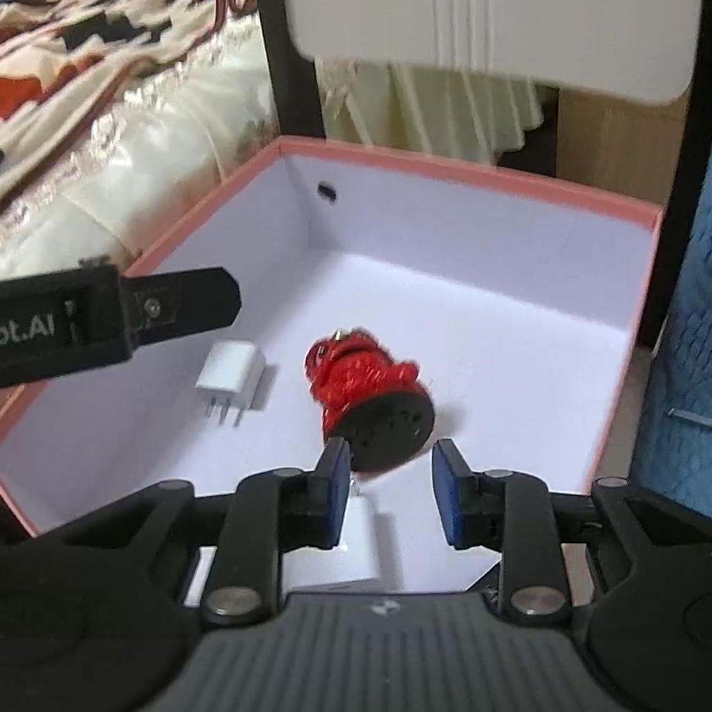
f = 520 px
longest dimension the red figurine
Tell me briefly.
Maybe 3.8 inches.
Give me the depth of the white charger. Tell me briefly.
The depth is 14.6 inches.
I'd like to know the width of the red figurine. Tell me briefly.
Approximately 2.5 inches.
